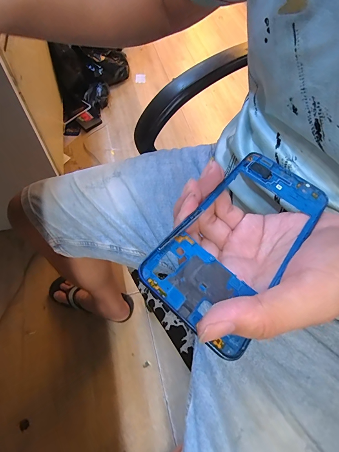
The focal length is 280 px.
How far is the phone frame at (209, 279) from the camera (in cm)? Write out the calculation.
Edge pixels: (311, 183), (182, 321)
Physical size ≈ 13.5 cm
Apparent size = √((311 - 182)² + (321 - 183)²) = 189 px
Distance = focal length × physical size / apparent size = 280 × 13.5 / 189 = 20.0 cm
